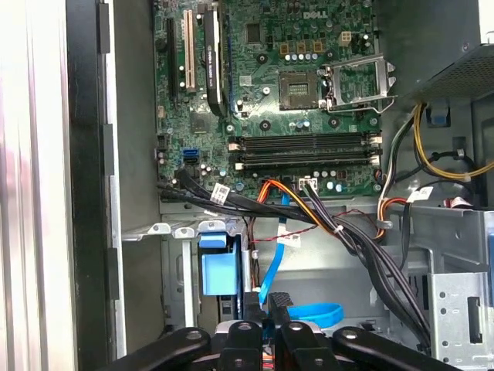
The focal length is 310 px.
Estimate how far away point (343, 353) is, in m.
0.105
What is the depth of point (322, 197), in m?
0.336
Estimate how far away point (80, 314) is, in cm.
18.0
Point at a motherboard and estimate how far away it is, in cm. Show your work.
Position in the image: (309, 77)
Endpoints: (157, 98), (377, 98)
Size in pixels = 377 − 157 = 220 px
True size ≈ 23.6 cm
Distance from the camera = focal length × true size / size in pixels = 310 × 23.6 / 220 = 33.3 cm
